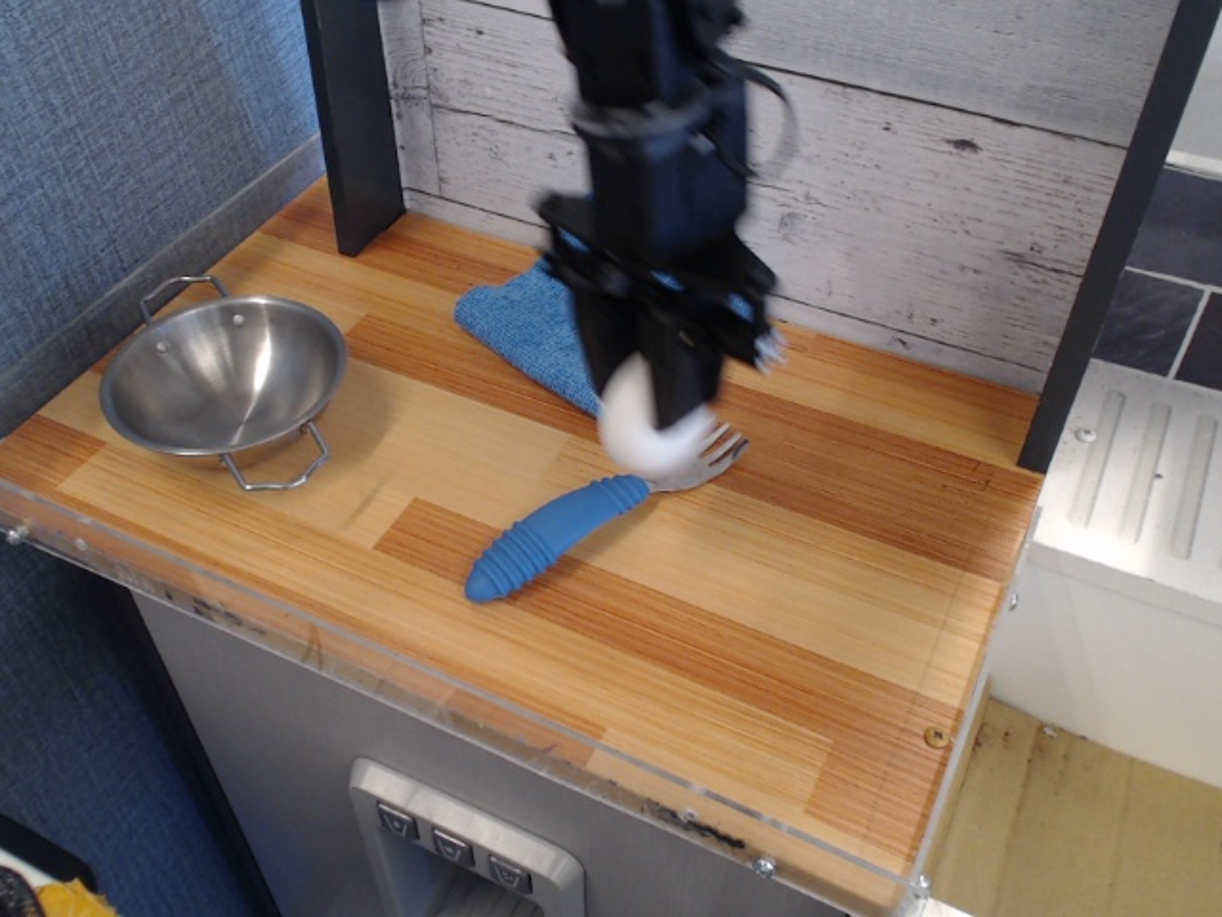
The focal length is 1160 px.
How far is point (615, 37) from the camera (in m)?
0.32
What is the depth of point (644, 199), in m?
0.34
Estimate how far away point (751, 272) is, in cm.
34.8
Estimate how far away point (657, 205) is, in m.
0.35
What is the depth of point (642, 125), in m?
0.33
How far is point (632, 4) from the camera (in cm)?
31.5
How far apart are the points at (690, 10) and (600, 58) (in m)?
0.03
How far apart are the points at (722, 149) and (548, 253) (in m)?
0.08
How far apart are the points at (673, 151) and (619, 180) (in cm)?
1.8
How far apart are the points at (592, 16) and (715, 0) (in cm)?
3.6
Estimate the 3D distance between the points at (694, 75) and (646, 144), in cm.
3.0
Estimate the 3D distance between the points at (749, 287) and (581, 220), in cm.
7.3
